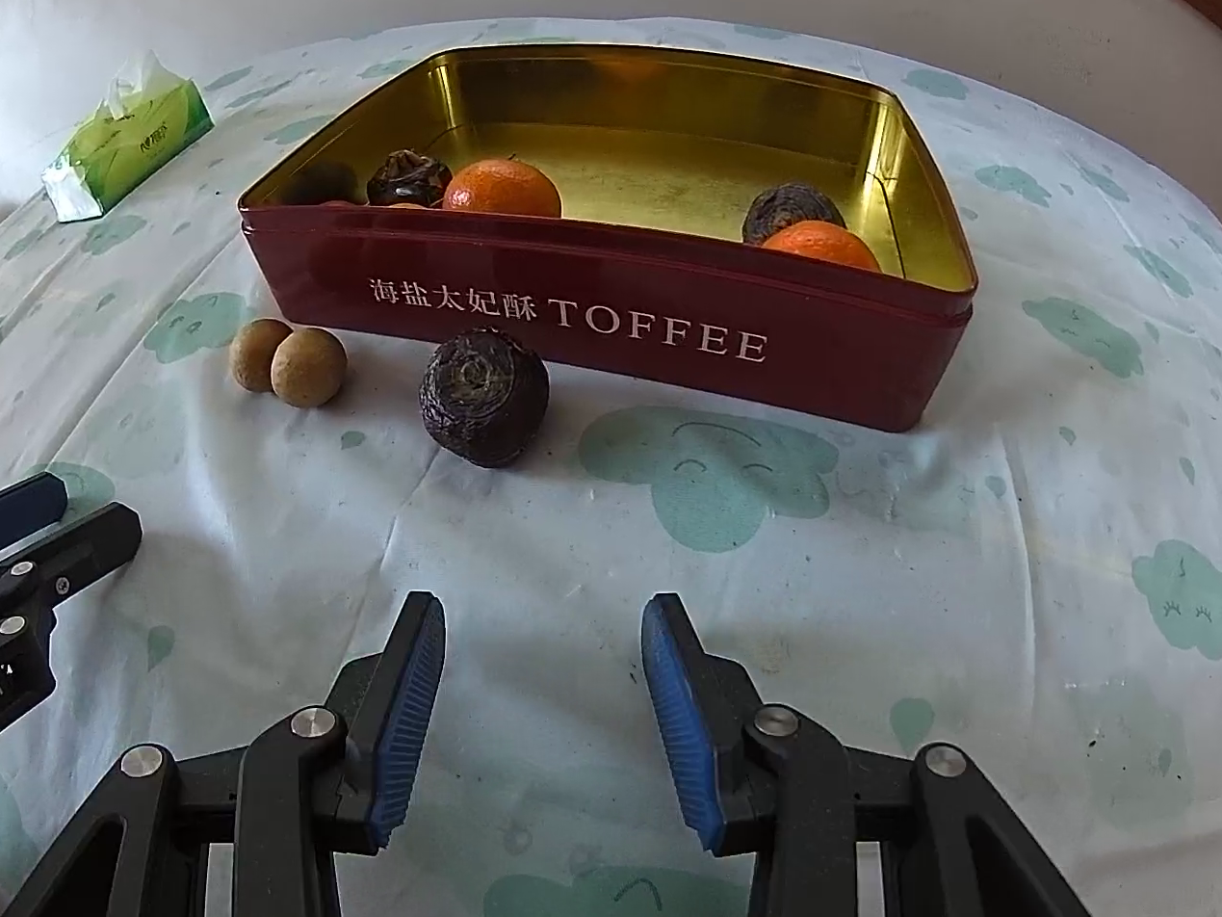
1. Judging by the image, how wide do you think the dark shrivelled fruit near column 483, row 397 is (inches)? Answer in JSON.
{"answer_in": 1.3}
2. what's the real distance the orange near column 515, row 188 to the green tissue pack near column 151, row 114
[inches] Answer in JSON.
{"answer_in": 15.2}
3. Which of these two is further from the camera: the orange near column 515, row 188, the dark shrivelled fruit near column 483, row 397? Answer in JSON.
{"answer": "orange"}
